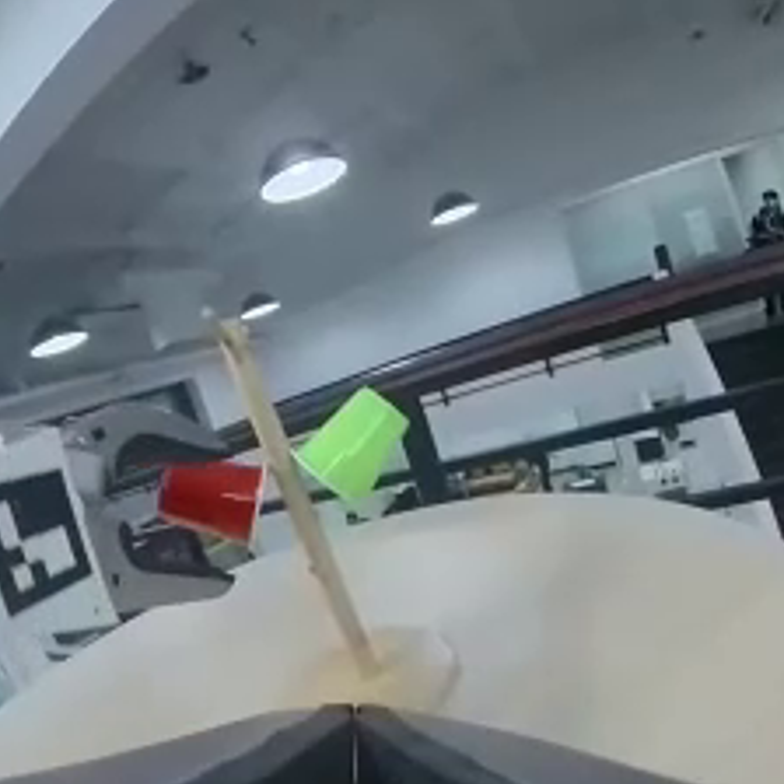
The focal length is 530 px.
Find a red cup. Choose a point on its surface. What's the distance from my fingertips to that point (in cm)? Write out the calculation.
Where the fingertips would meet: at (334, 696), depth ≈ 10.7 cm
Red cup: at (215, 498), depth ≈ 34.0 cm
Ahead = object depth − fingertip depth = 34.0 − 10.7 = 23.3 cm
Right of the fingertips ≈ -9.3 cm
Down from the fingertips ≈ -2.0 cm
Distance = √(ahead² + right² + down²) = √(23.3² + (-9.3)² + (-2.0)²) = 25.2 cm
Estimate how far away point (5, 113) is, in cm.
120.7
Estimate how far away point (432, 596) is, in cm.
56.6
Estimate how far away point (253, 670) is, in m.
0.54
